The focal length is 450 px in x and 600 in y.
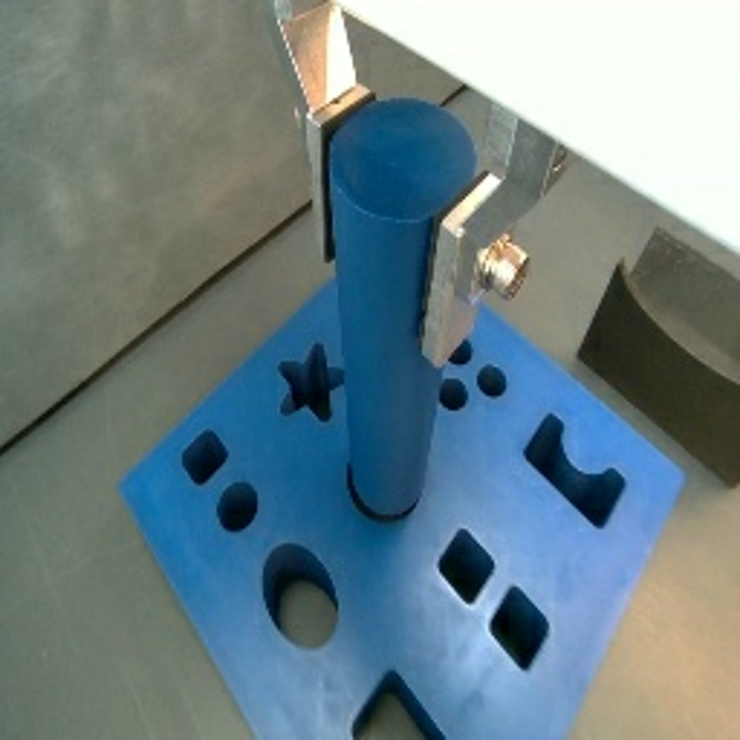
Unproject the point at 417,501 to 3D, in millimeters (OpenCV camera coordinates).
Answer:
(31, 53, 248)

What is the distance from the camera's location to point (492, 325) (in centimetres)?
30.6

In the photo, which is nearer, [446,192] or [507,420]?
[446,192]

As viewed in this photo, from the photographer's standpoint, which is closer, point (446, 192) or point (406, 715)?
point (446, 192)

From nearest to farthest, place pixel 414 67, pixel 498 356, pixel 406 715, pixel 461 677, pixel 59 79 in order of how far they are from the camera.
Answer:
pixel 461 677
pixel 406 715
pixel 498 356
pixel 59 79
pixel 414 67

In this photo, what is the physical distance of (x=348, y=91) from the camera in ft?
0.460

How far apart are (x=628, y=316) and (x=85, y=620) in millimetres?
381

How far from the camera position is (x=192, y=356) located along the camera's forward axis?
0.363 meters

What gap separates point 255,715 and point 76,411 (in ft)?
0.777

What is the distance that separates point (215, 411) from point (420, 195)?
19.9 cm

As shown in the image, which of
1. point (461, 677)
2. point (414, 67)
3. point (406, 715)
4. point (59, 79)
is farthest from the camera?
point (414, 67)

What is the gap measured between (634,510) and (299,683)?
0.190 m

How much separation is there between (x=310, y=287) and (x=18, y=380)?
8.83 inches

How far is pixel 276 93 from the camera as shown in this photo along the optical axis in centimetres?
41.6

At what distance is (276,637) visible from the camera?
221 millimetres

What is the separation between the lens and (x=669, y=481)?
0.829 ft

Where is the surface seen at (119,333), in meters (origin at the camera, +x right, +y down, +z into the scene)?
(-0.192, -0.024, 0.358)

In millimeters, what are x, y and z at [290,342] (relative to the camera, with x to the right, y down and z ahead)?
(-47, -15, 303)

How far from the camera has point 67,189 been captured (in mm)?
336

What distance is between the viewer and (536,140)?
0.102 m

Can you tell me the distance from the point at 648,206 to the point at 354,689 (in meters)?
0.431

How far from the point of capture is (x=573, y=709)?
20.4 centimetres

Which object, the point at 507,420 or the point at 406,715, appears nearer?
the point at 406,715
